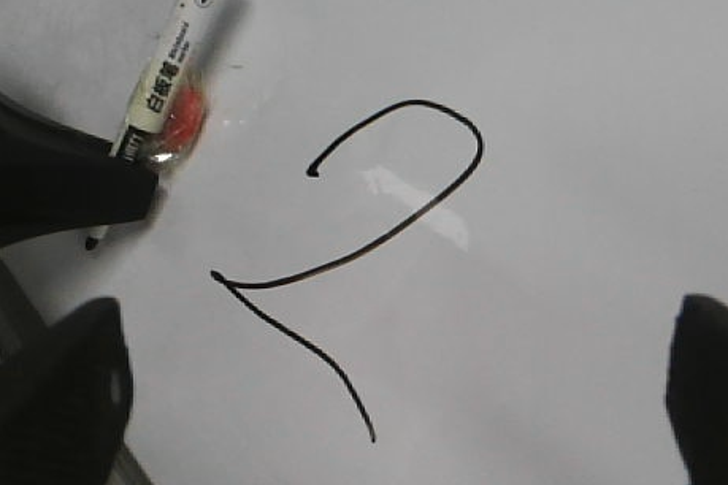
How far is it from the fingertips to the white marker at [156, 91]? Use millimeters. The distance separating the white marker at [156, 91] from the fingertips is 227 mm.
